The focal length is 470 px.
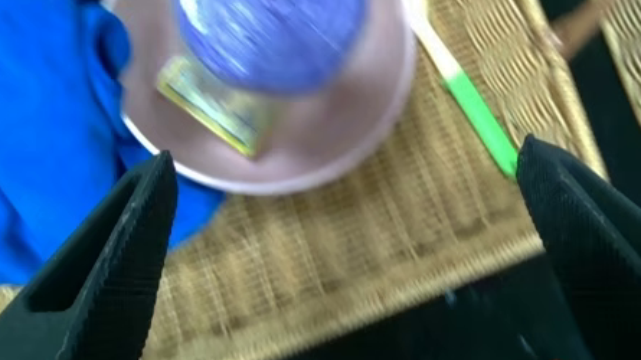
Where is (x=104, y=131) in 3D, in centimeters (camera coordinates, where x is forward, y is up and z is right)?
(19.7, 2.1, -9.3)

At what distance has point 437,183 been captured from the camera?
302 mm

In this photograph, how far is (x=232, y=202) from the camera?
284 millimetres

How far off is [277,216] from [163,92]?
9.9 centimetres

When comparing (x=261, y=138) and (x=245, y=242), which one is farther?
(x=245, y=242)

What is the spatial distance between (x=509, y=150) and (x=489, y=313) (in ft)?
0.347

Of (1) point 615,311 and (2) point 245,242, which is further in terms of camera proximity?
(2) point 245,242

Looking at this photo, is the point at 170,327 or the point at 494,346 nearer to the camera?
the point at 170,327

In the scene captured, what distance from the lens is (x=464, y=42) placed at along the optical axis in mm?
308

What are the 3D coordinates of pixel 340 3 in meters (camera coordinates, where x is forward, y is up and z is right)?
(0.137, 0.052, 0.006)

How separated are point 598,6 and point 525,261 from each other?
0.163 meters

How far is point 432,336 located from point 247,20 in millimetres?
238

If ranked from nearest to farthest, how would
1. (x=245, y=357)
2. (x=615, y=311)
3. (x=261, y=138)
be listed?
(x=615, y=311) < (x=245, y=357) < (x=261, y=138)

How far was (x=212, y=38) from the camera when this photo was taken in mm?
132

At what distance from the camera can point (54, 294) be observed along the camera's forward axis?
0.265ft

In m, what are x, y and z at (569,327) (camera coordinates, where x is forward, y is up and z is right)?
(0.308, -0.097, 0.164)

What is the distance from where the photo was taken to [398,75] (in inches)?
9.10

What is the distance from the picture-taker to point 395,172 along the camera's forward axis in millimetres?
299

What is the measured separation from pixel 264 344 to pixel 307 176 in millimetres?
83

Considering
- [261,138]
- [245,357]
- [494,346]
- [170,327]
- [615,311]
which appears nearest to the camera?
[615,311]

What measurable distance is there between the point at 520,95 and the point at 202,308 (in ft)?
0.749

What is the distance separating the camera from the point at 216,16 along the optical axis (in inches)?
5.19

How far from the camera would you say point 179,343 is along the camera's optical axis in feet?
0.889
